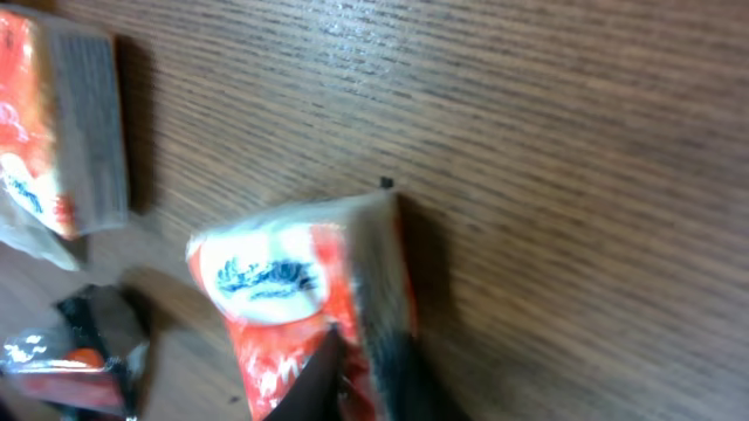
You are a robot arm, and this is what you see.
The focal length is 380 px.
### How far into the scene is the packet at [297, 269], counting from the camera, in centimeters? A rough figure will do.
~8 cm

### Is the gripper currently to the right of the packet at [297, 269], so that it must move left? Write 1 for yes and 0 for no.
1

